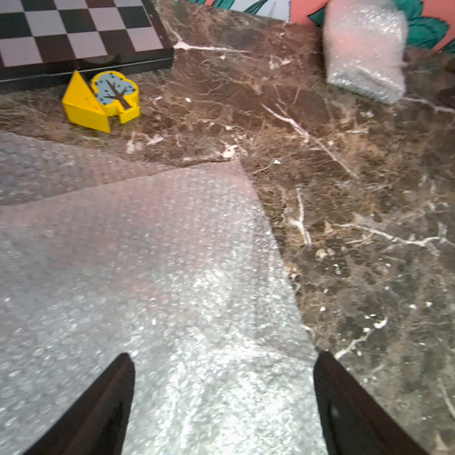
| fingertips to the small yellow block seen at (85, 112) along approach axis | 21.7 centimeters |
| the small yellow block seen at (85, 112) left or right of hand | Left |
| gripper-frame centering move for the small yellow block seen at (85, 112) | Left by 13.9 centimeters, then up by 6.2 centimeters |
